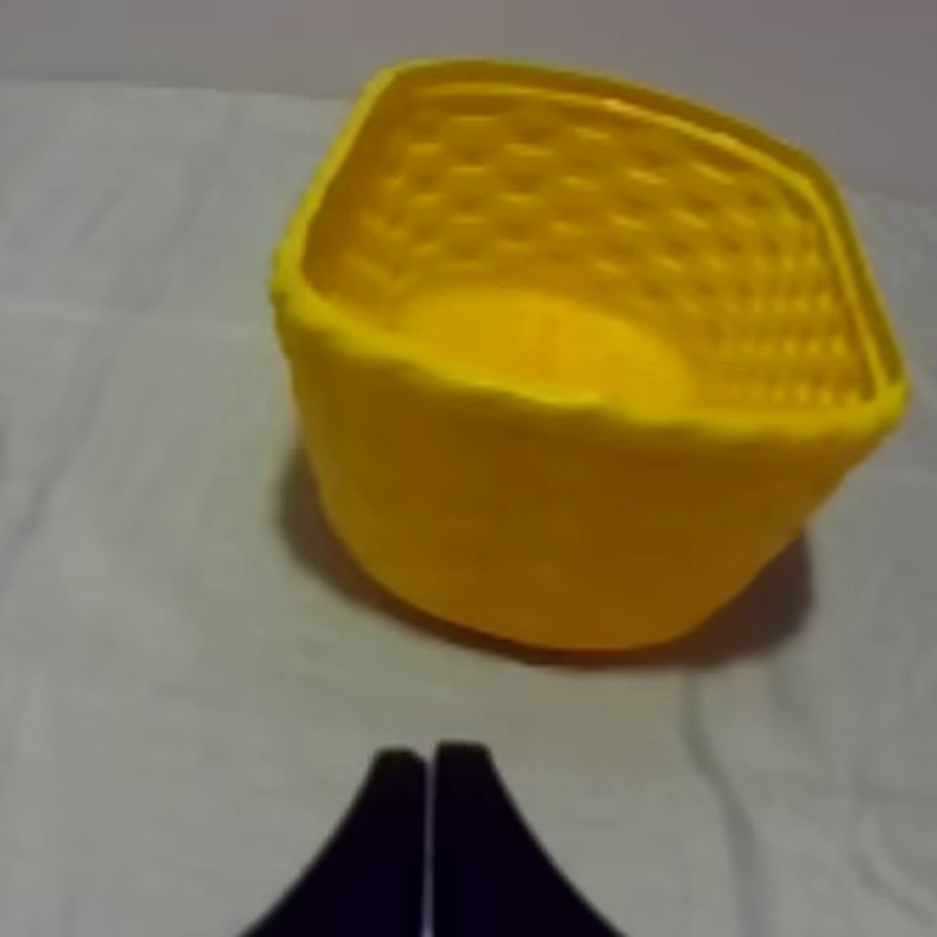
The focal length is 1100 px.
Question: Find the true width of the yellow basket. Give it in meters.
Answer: 0.166

